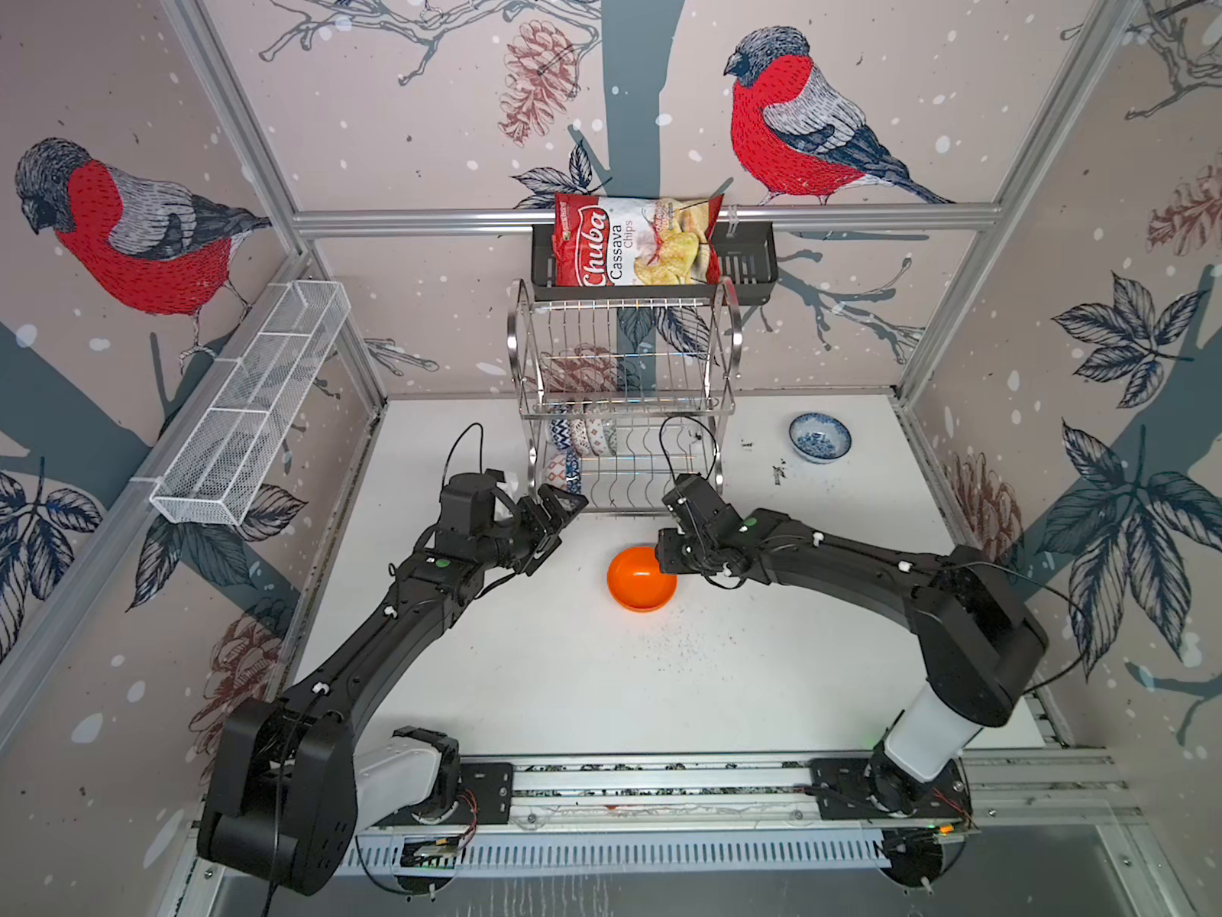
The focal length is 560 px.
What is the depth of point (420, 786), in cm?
61.5
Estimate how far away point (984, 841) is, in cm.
70.6
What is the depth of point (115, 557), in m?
0.587
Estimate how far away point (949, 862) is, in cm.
69.3
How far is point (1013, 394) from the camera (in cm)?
94.8
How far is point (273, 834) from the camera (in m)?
0.402
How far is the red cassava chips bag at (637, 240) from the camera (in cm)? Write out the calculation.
Endpoints: (637, 193), (637, 288)
Physical size ≈ 14.5 cm
Size in the image = 288 − 193 = 95 px
Depth = focal length × physical size ÷ size in the image = 560 × 14.5 ÷ 95 = 85.5 cm
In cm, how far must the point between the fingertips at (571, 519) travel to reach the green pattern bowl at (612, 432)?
31.4
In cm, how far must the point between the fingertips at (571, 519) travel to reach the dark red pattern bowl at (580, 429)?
21.9
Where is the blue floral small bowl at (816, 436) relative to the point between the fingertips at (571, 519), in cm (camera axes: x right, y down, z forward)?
48.2, -12.7, 31.0
